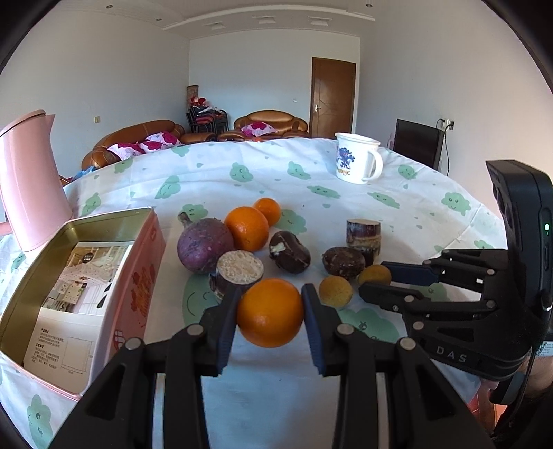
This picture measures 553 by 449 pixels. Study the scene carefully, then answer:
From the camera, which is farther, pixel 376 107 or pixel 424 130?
pixel 376 107

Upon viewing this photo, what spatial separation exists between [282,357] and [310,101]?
4406mm

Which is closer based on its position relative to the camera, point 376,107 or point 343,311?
point 343,311

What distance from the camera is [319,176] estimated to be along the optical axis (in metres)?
0.426

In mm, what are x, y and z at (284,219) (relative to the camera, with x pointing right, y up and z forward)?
(18, 22, 273)

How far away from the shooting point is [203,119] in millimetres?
3386

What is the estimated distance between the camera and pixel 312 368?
11.6 centimetres

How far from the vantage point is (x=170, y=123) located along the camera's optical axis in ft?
9.579

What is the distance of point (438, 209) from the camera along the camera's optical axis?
1.022ft

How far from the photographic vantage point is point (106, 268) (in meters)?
0.181

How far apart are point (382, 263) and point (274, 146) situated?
366mm

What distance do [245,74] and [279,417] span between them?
15.279 ft

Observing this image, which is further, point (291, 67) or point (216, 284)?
point (291, 67)

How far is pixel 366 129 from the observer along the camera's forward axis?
310.6 centimetres

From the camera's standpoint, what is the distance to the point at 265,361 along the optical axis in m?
0.121

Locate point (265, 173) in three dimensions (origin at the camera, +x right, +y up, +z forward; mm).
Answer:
(-10, 130, 422)

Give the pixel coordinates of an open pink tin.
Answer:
(74, 287)

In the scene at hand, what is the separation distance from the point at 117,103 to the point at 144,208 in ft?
10.544
